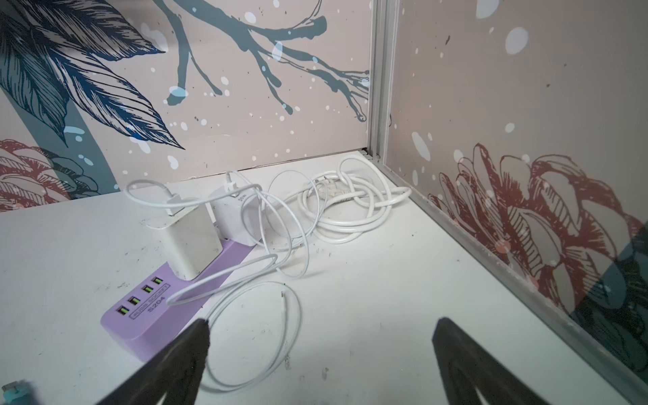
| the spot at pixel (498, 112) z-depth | 27.2 centimeters |
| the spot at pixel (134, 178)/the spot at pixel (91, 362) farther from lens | the spot at pixel (134, 178) |
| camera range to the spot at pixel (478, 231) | 33.6 centimeters |
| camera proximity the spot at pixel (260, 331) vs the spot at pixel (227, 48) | the spot at pixel (260, 331) |
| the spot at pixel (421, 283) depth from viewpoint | 23.4 centimeters |
